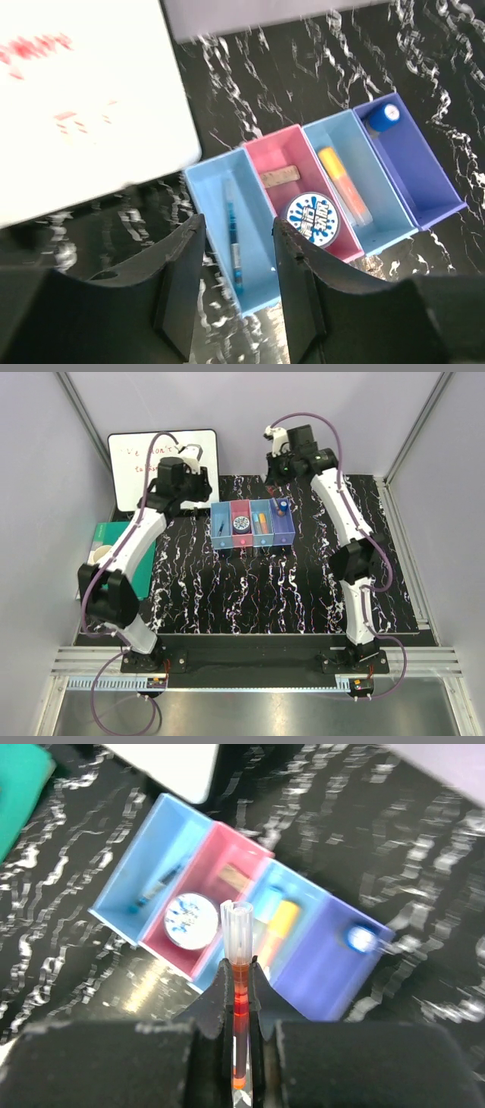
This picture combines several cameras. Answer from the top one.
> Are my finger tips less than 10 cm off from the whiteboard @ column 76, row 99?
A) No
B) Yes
A
